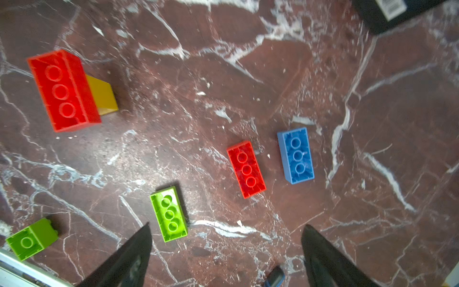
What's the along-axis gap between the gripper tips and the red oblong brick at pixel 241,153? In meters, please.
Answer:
0.120 m
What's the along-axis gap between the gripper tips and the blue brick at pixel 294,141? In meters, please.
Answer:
0.132 m
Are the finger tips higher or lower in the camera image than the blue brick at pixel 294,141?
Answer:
lower
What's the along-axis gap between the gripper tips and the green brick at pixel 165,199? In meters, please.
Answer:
0.099 m
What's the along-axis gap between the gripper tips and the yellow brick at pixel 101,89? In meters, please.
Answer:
0.128 m
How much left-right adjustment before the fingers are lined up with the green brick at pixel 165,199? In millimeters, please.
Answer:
83 mm to the left
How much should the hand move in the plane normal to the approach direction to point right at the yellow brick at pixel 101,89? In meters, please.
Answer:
0.146 m to the left, 0.055 m up
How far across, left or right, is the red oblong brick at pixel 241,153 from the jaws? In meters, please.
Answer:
0.019 m to the right
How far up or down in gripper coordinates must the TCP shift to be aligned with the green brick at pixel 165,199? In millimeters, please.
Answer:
76 mm down
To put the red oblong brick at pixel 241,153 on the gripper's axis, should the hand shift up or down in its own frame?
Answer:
down
